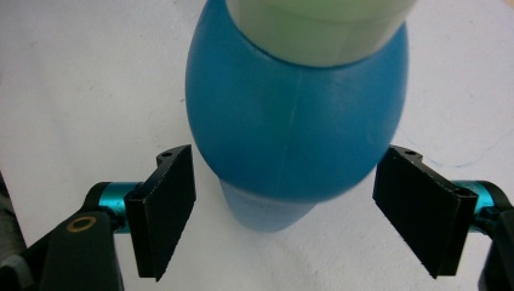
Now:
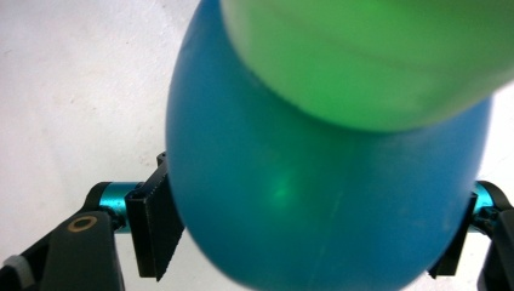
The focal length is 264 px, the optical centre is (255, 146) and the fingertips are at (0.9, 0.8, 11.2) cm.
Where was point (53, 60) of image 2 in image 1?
[75, 50]
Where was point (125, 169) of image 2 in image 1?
[138, 149]
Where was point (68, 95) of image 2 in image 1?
[88, 82]
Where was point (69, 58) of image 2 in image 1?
[89, 49]
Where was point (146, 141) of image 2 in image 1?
[157, 125]
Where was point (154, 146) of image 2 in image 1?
[165, 129]
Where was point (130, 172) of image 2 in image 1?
[142, 153]
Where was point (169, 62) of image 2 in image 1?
[179, 53]
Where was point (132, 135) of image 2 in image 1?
[145, 119]
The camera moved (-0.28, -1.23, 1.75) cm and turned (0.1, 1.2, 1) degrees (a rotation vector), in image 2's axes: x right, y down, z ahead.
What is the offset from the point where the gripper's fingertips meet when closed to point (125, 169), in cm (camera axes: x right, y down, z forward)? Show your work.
Match in image 1: (138, 149)
Lens distortion: small
Without the rotation = (138, 149) rotated by (-0.1, -1.2, -1) degrees = (131, 152)
Disparity in y = 152 − 169 = -17 px
Pixels from centre = 152 − 146 = 6 px
Depth = (focal length × move down − pixels from centre × move ahead) / disparity = (264 × (-1.23) − 6 × 1.75) / (-17) = (-324.72 − 10.5) / (-17) = -335.22 / (-17) = 19.7 cm
Right of the camera ≈ -9.8 cm
Down from the camera ≈ 1.7 cm
Offset = (right, down, depth) − fingertips = (-9.8, 1.7, 19.7) − (0.9, 0.8, 11.2) = (-10.7, 0.9, 8.5) cm
Between the fingers? no
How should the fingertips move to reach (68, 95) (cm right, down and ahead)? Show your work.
Match in image 1: (88, 82)
Lens distortion: small
Without the rotation = (88, 82) rotated by (-0.1, -1.2, -1) degrees = (79, 85)
Disparity in x = 79 − 68 = 11 px
Pixels from centre = 79 − 255 = -176 px
Depth = (focal length × move right − pixels from centre × move ahead) / disparity = (264 × (-0.28) − (-176) × 1.75) / 11 = (-73.92 − (-308)) / 11 = 234.08 / 11 = 21.3 cm
Right of the camera ≈ -15.3 cm
Down from the camera ≈ -4.2 cm
Offset = (right, down, depth) − fingertips = (-15.3, -4.2, 21.3) − (0.9, 0.8, 11.2) = (-16.2, -5.0, 10.1) cm
Between the fingers? no
